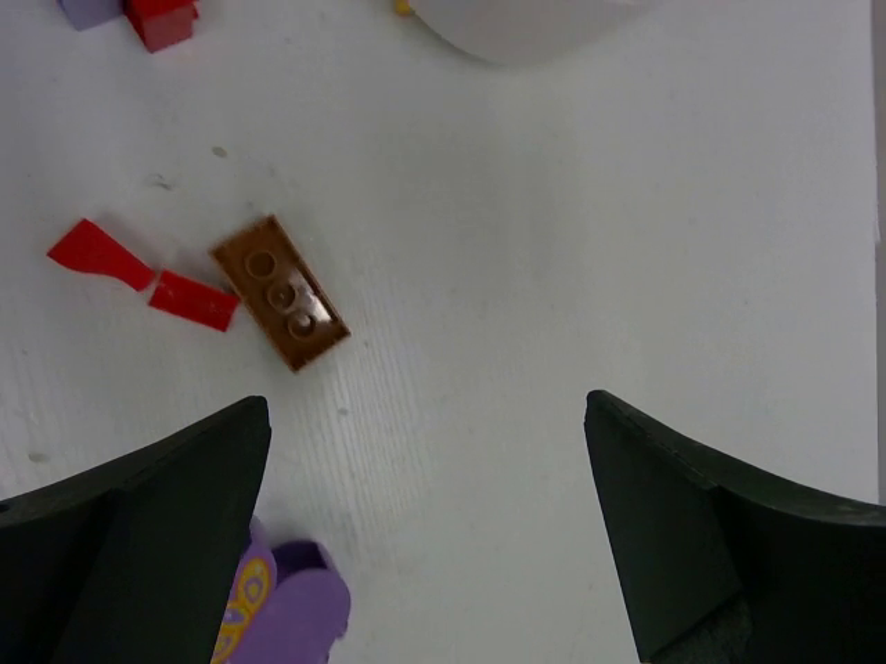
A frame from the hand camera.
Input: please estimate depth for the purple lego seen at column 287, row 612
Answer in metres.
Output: Somewhere near 0.231 m.
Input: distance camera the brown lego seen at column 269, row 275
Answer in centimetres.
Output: The depth is 23.7 cm.
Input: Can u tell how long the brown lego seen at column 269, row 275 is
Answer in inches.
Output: Approximately 2.5 in.
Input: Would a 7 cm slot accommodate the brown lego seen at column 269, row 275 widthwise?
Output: Yes
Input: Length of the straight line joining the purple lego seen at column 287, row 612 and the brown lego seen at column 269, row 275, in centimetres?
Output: Roughly 14.4 cm in a straight line.
